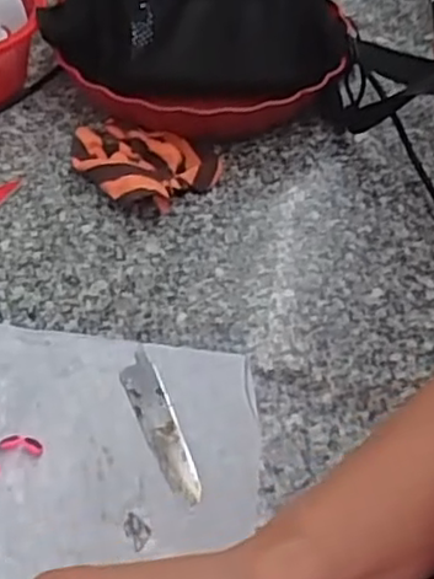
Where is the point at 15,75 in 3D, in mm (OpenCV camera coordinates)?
(-165, -176, 622)

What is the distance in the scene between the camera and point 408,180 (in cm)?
60.6

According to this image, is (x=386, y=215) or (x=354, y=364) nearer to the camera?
(x=354, y=364)

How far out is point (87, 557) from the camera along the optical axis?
39.8 cm

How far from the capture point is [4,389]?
0.46m

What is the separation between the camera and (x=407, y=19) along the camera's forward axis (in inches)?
30.22

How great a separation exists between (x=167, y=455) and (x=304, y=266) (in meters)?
0.17

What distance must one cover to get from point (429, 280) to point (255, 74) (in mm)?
241

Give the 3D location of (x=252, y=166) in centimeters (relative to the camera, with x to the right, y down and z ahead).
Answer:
(2.7, -9.5, 60.4)

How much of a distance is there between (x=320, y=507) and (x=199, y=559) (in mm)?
58

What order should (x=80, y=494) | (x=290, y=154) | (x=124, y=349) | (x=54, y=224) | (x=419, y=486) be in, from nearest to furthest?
1. (x=419, y=486)
2. (x=80, y=494)
3. (x=124, y=349)
4. (x=54, y=224)
5. (x=290, y=154)

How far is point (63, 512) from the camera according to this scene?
1.352ft

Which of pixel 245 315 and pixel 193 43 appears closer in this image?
pixel 245 315

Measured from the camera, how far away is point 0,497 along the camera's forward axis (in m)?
0.41

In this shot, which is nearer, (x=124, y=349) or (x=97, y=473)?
(x=97, y=473)

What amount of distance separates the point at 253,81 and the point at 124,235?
0.20 m

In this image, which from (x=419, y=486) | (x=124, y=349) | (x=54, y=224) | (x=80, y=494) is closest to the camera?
(x=419, y=486)

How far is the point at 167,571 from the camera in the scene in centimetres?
27.9

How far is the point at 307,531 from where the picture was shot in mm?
306

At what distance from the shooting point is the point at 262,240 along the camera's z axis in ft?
1.81

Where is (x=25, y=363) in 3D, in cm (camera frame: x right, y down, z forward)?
(-11.6, 4.4, 46.9)

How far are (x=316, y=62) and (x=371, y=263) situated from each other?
21.4 centimetres

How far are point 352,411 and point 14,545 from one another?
20.2 cm
